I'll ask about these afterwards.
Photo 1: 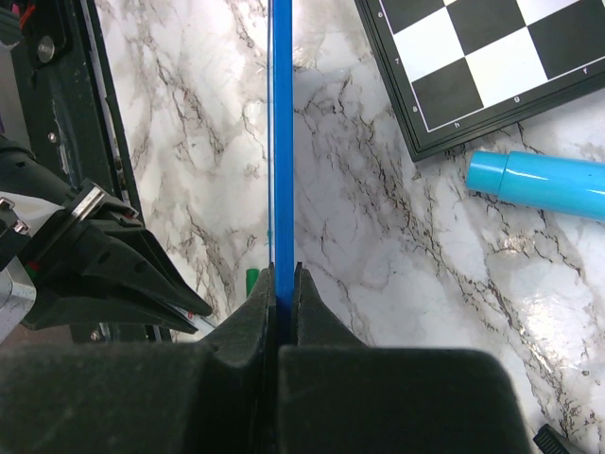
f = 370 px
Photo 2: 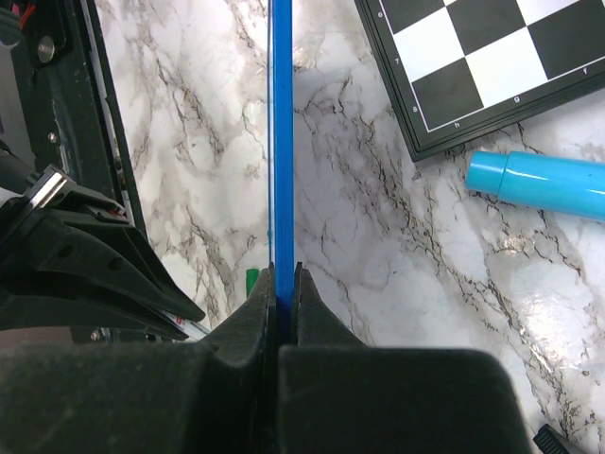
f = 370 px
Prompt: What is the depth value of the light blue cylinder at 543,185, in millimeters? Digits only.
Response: 211

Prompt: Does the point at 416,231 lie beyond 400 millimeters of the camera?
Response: no

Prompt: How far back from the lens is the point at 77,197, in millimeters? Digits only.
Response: 192

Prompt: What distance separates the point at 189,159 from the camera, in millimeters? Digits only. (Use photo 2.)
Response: 358

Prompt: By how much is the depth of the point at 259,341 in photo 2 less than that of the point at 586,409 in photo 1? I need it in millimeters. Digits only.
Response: 153

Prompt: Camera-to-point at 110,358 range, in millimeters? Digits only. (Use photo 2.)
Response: 34

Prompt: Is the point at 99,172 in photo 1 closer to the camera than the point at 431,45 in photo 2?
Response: no

